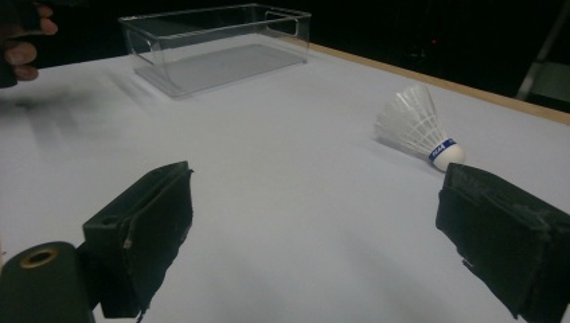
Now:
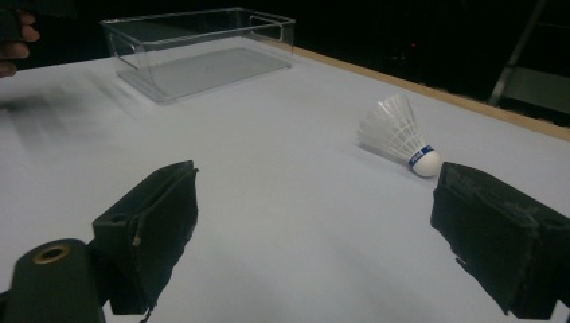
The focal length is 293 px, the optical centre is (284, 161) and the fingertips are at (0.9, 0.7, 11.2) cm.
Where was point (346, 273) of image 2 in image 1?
[356, 271]
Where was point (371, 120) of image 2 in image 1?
[389, 112]
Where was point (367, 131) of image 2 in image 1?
[385, 124]
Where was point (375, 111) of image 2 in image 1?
[393, 102]
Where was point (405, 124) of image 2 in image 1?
[425, 116]
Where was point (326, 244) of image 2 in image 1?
[336, 240]
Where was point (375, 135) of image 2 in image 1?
[393, 128]
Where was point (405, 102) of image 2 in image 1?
[425, 94]
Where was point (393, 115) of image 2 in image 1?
[412, 106]
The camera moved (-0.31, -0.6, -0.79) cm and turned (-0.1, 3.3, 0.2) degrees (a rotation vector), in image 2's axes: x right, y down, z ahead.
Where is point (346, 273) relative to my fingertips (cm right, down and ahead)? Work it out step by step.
In image 1: (356, 271)
Lens distortion: small
With the camera's turn undone = (356, 271) rotated by (0.1, -3.3, -0.2) degrees = (339, 269)
Parallax in x = 339 - 346 = -7 px, too small to triangulate
Estimated depth ≈ 18.8 cm
Right of the camera = (x - centre x) · depth / focal length = (346 - 284) · 18.8 / 293 = 4.0 cm
Down from the camera = (y - centre y) · depth / focal length = (273 - 161) · 18.8 / 293 = 7.2 cm
From the fingertips = (right, down, depth) - fingertips = (4.0, 7.2, 18.8) - (0.9, 0.7, 11.2) = (3.1, 6.5, 7.6) cm
Is that point where the fingertips would close? no
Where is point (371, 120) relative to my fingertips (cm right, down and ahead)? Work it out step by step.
In image 1: (389, 112)
Lens distortion: small
With the camera's turn undone = (389, 112) rotated by (0.1, -3.3, -0.2) degrees = (370, 112)
Parallax in y = 112 - 120 = -8 px, too small to triangulate
Estimated depth ≈ 28.6 cm
Right of the camera = (x - centre x) · depth / focal length = (371 - 284) · 28.6 / 293 = 8.5 cm
Down from the camera = (y - centre y) · depth / focal length = (120 - 161) · 28.6 / 293 = -4.0 cm
From the fingertips = (right, down, depth) - fingertips = (8.5, -4.0, 28.6) - (0.9, 0.7, 11.2) = (7.6, -4.7, 17.4) cm
Is that point where the fingertips would close? no
